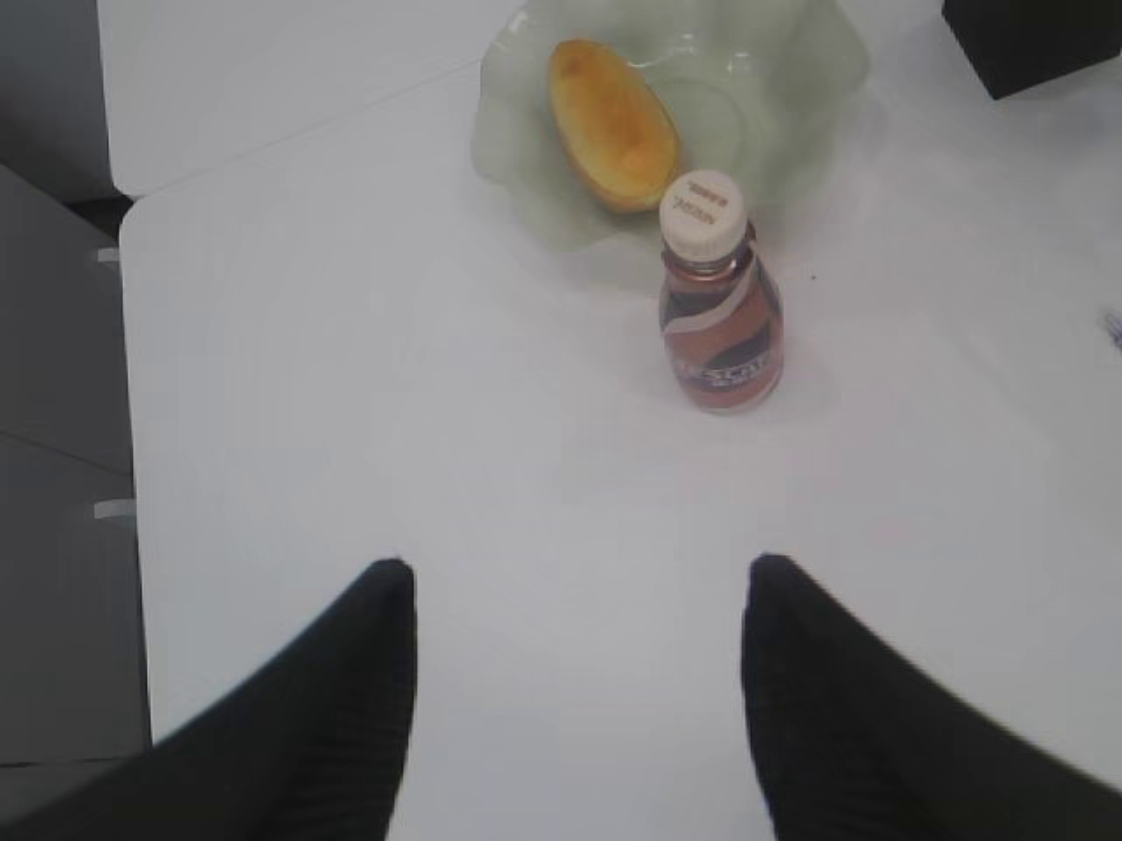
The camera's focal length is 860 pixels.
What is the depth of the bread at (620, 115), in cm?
46.8
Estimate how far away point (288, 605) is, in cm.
48.8
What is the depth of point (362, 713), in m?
0.094
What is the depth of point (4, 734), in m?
1.015
